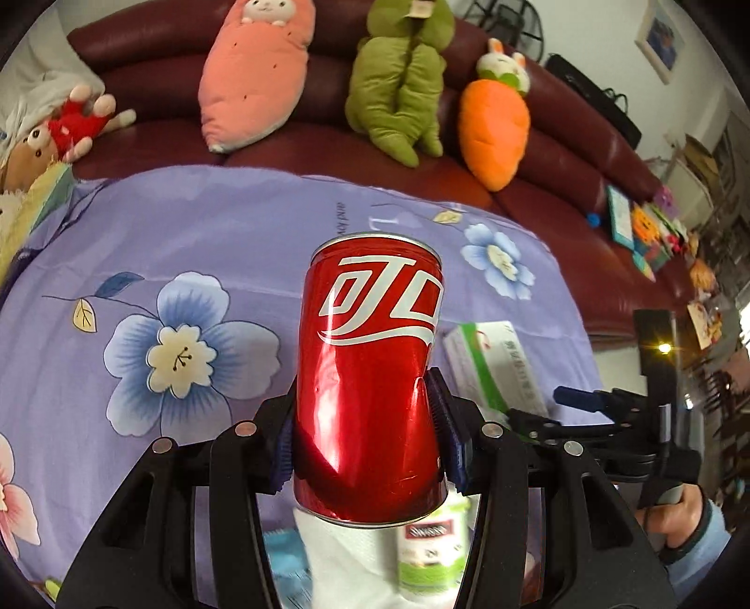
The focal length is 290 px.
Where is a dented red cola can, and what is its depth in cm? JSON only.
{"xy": [365, 442], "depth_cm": 7.7}
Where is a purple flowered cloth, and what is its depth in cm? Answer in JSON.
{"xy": [152, 318], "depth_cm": 20.9}
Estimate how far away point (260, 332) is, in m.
0.23
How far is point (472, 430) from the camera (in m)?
0.08
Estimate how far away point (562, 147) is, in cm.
82.3
